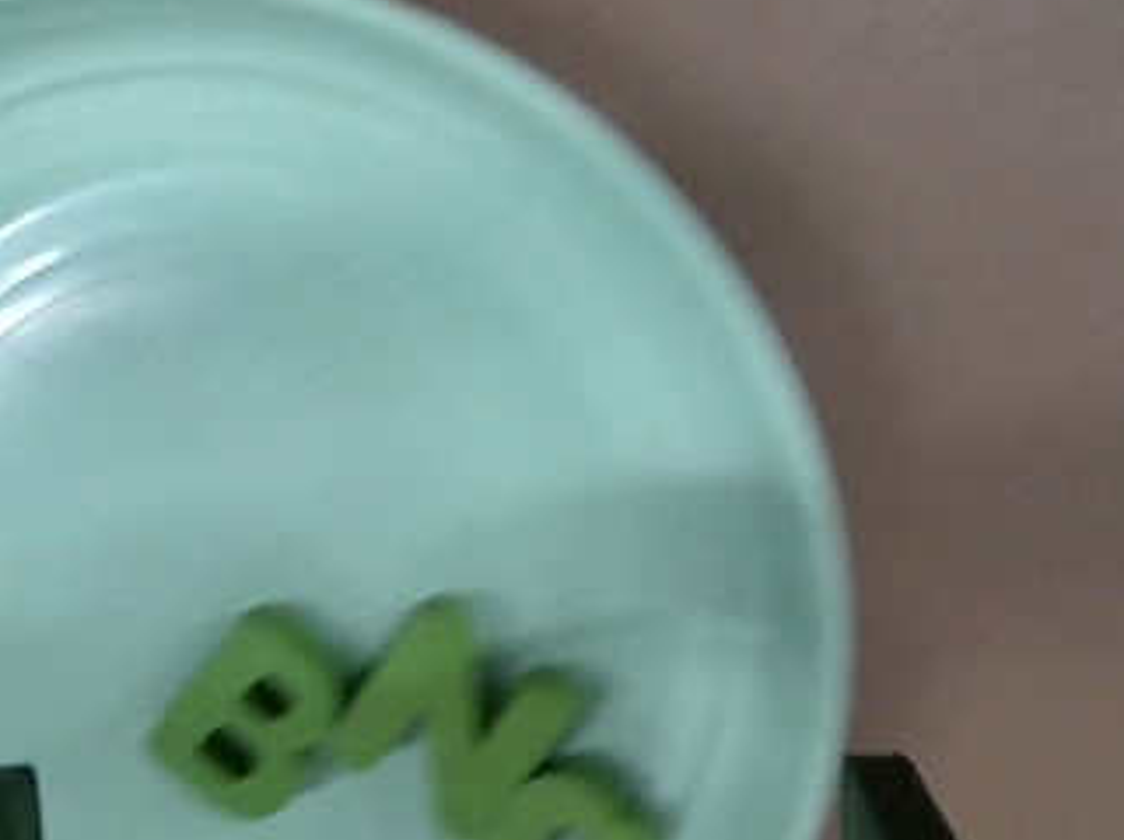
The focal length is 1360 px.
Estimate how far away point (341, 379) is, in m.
0.216
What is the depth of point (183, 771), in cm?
21.8
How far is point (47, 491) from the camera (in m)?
0.222
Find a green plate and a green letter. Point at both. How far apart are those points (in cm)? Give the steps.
Green plate: at (120, 306), depth ≈ 21.6 cm
Green letter: at (243, 726), depth ≈ 21.7 cm
Gap across the image ≈ 7.0 cm
Depth gap = 21.7 - 21.6 = 0.1 cm
Total distance = √(gap across the image² + depth gap²) = √(7.0² + 0.1²) = 7.0 cm
